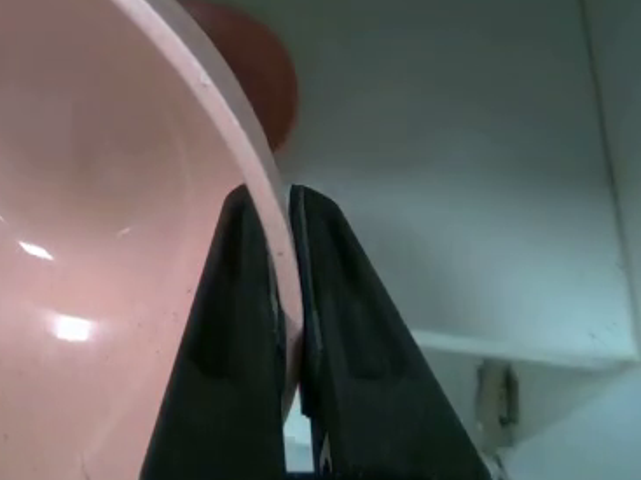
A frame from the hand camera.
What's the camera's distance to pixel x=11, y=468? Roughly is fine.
6in
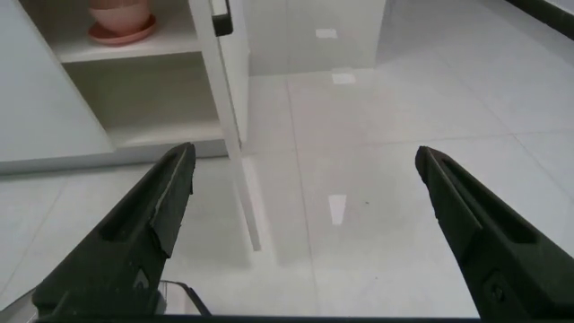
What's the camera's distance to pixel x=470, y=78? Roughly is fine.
54in
